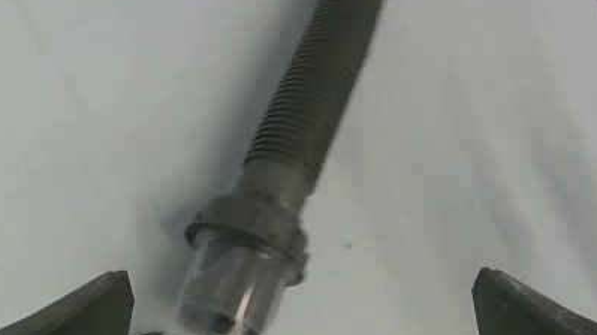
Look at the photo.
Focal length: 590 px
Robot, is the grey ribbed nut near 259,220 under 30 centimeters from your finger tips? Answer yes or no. yes
